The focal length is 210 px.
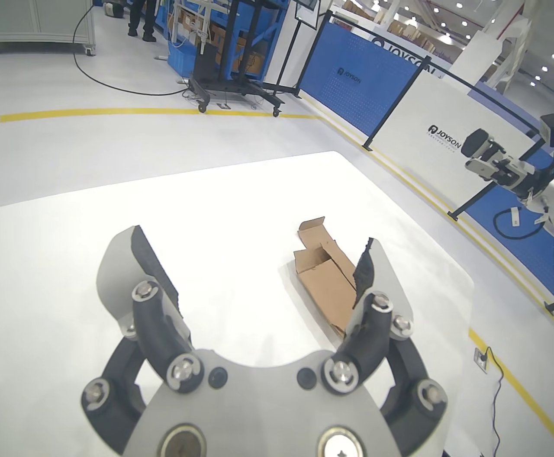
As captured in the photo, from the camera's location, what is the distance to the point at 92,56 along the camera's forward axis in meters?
1.971

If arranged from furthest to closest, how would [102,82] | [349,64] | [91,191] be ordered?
[349,64] → [102,82] → [91,191]

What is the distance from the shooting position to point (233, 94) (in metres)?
2.531

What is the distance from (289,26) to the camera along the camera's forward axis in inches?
100.24

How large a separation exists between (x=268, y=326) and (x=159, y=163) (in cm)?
136.2

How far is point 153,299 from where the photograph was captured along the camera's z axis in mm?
72

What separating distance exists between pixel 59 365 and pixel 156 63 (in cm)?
328.9

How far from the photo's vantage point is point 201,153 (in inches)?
59.85

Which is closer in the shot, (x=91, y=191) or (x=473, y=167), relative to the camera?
(x=91, y=191)

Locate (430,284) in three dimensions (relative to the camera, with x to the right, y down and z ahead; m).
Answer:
(0.390, 0.124, 0.469)

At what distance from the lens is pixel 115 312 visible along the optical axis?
0.076m

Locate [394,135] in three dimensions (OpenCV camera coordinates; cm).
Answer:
(165.5, -123.2, 256.7)

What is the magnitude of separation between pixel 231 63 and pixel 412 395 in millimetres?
3267

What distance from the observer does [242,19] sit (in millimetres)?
2087

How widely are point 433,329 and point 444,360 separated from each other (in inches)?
2.17

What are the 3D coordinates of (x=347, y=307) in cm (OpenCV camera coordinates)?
(12.2, 11.2, 30.2)

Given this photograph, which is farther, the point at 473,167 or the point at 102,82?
the point at 102,82

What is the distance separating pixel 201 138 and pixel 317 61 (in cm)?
253.6

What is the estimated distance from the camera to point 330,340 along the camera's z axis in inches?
11.52

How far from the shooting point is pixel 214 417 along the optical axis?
0.048 m

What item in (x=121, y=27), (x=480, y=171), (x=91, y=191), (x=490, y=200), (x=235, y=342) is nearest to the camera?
(x=235, y=342)

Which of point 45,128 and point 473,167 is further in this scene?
point 45,128

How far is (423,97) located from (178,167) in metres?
2.735
